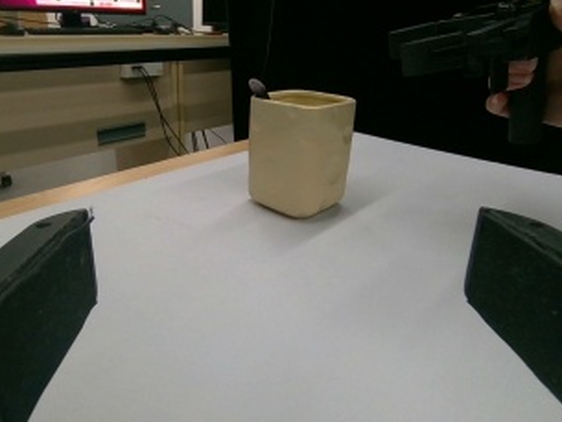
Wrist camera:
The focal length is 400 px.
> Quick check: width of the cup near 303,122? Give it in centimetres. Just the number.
9.6
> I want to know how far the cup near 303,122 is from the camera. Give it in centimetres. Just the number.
34.4
